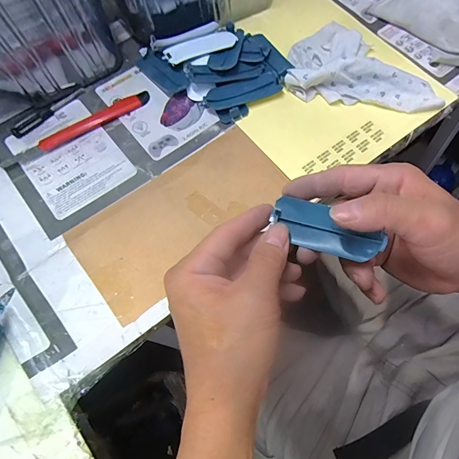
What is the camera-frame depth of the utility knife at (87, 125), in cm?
35.1
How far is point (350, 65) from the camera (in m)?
0.346
